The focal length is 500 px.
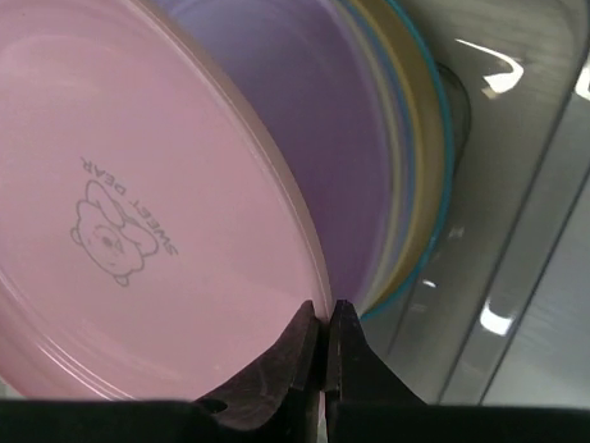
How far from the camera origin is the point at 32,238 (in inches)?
8.50

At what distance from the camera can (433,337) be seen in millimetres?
274

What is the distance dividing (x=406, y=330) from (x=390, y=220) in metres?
0.11

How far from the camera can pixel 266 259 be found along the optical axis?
15.9 cm

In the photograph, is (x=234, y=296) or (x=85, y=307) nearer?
(x=234, y=296)

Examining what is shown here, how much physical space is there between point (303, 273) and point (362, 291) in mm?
60

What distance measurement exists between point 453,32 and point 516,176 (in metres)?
0.07

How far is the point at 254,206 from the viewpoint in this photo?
0.15m

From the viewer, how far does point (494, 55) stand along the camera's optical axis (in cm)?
22.6

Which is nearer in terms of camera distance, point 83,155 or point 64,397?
point 83,155

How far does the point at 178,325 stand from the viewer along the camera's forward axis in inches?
7.61

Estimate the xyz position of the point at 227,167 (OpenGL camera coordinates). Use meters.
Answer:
(-0.020, 0.016, -0.152)

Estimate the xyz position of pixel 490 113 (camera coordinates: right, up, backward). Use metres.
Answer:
(0.092, 0.051, -0.231)

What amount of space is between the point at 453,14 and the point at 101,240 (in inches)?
7.21

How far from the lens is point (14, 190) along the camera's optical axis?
0.21m

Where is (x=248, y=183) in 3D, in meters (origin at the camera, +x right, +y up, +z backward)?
(-0.013, 0.011, -0.150)

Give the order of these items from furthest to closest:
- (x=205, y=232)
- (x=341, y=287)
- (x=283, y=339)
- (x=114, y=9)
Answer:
(x=341, y=287), (x=205, y=232), (x=114, y=9), (x=283, y=339)

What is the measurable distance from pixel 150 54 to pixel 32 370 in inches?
6.44

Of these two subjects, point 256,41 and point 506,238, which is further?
point 506,238

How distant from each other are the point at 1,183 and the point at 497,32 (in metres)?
0.22

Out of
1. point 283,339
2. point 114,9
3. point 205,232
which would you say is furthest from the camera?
point 205,232

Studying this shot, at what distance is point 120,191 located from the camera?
0.590 feet

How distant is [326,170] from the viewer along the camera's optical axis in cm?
20.7
